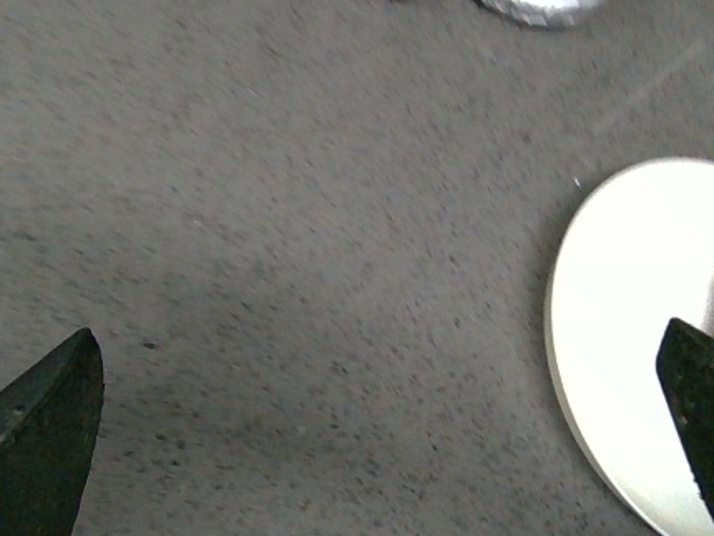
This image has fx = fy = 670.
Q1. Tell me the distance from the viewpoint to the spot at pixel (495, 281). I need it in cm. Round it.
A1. About 30 cm.

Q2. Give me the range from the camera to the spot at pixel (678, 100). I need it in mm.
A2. About 380 mm.

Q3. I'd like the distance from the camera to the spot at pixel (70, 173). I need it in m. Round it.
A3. About 0.26 m.

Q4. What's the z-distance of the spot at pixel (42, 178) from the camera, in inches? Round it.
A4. About 10 in.

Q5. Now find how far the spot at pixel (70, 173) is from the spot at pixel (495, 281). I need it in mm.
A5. About 189 mm.

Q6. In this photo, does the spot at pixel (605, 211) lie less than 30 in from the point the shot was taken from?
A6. Yes.

